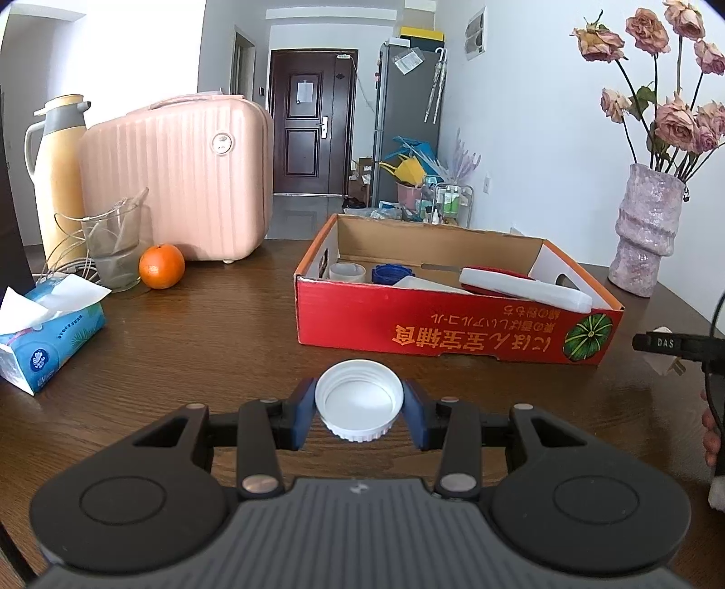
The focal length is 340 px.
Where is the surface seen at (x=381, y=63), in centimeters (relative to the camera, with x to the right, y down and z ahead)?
(17.3, -203.3, 236.2)

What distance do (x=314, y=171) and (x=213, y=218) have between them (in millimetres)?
4341

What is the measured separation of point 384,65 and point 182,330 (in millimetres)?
2902

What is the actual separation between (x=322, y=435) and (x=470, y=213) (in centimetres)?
199.2

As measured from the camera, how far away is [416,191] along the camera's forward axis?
232.6 centimetres

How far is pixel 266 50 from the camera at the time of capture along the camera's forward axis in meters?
3.449

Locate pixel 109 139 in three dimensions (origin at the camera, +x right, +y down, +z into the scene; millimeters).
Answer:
(-351, -227, 335)

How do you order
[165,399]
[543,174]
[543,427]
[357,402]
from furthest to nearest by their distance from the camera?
[543,174], [165,399], [357,402], [543,427]

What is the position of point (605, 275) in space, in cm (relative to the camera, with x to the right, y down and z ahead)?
(50.1, -5.6, 56.3)

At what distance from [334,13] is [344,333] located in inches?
180.83

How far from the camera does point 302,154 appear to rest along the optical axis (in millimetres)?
4274

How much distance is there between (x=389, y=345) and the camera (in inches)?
11.85

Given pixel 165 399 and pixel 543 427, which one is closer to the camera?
pixel 543 427

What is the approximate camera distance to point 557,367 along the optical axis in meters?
0.297

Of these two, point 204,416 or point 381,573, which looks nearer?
point 381,573

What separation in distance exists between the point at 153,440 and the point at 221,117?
40.3 centimetres

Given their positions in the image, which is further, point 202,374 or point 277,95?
point 277,95

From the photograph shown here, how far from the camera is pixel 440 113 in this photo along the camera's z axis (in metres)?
2.563

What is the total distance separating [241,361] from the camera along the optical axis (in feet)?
0.925

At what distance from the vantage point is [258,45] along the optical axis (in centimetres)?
309.6

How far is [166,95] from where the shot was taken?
6.383 feet

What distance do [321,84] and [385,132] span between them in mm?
1987

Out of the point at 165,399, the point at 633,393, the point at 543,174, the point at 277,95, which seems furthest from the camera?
the point at 277,95
